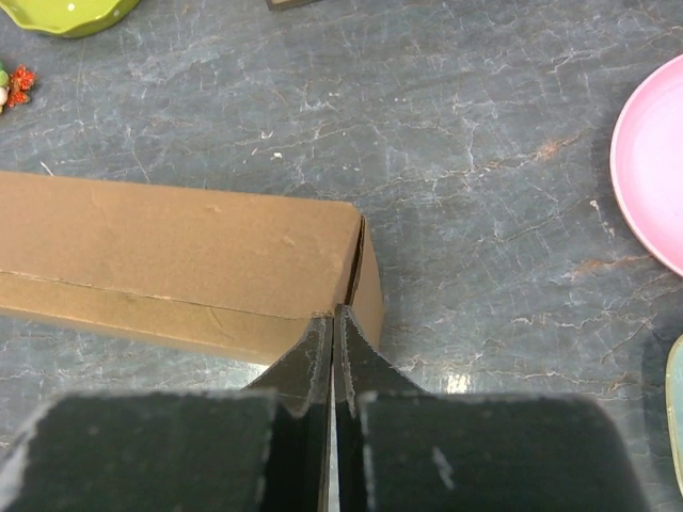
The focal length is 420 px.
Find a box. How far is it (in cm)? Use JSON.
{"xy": [217, 272], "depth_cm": 16.1}
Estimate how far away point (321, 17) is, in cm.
40.2
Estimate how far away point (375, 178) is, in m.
0.359
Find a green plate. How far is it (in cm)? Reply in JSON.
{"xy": [67, 18], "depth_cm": 44.5}
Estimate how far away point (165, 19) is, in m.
0.434
